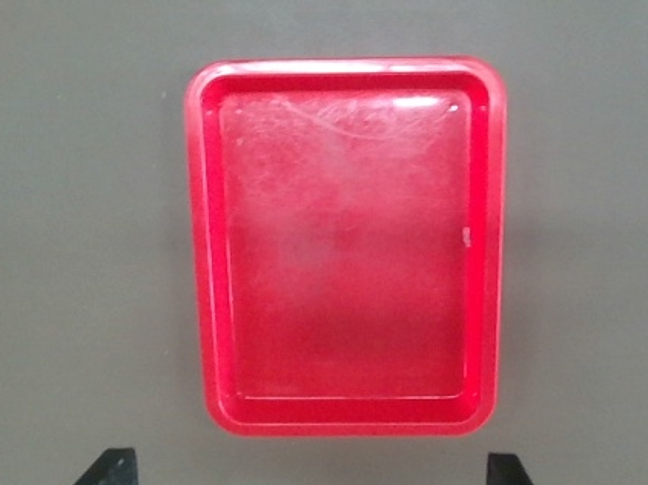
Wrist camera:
Query: Point to the tape, then give the depth in inches. Return JSON.
Result: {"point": null, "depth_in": null}
